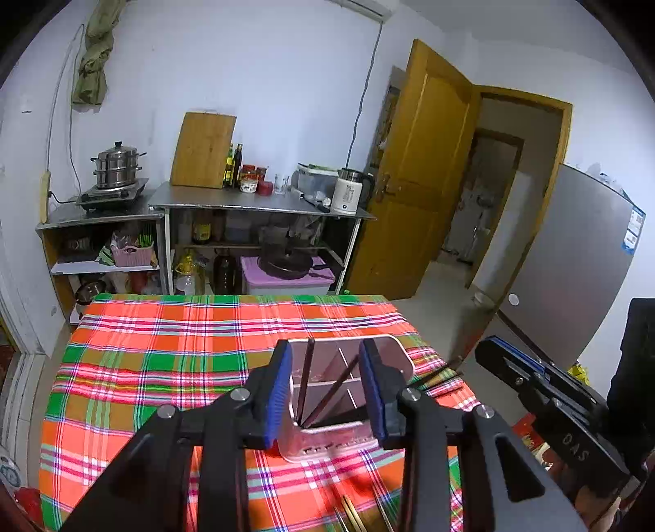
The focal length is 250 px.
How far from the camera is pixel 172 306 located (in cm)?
45.0

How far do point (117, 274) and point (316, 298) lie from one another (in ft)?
4.195

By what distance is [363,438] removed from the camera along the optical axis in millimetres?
278

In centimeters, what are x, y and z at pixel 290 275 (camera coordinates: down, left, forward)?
(-3.3, 18.4, 139.4)

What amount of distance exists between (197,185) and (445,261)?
10.876 ft

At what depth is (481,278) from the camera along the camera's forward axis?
2.627 meters

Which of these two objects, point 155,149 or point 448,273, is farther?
point 448,273

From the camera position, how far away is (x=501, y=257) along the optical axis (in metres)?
2.342

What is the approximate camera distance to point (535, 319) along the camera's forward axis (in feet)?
2.599

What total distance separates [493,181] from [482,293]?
166.2cm

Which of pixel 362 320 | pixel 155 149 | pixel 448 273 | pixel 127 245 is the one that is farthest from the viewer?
pixel 448 273

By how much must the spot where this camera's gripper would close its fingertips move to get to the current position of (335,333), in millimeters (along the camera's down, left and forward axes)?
(73, -25, 378)

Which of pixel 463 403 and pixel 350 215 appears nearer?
pixel 463 403

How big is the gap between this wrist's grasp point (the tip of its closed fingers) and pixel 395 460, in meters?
0.286

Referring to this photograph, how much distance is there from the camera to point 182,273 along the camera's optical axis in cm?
127.3

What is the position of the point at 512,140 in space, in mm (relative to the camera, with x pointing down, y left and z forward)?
(-1629, -2185, 1948)

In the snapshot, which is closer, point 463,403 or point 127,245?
point 463,403

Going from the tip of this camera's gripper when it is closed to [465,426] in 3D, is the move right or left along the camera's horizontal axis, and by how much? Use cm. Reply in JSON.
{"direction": "right", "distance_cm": 4.4}

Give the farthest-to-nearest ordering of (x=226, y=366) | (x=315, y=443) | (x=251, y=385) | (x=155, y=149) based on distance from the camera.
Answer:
(x=155, y=149) → (x=226, y=366) → (x=315, y=443) → (x=251, y=385)

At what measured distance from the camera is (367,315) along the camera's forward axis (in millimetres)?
594

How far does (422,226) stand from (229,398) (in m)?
1.911

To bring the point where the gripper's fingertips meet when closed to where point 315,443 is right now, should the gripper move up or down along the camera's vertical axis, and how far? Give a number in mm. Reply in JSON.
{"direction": "down", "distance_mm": 149}

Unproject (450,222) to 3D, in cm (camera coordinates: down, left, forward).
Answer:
(-81.3, -176.7, 312.5)

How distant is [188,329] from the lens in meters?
0.414

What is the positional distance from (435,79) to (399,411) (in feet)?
5.987

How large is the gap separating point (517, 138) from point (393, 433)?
10.652 ft

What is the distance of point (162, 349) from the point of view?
353 mm
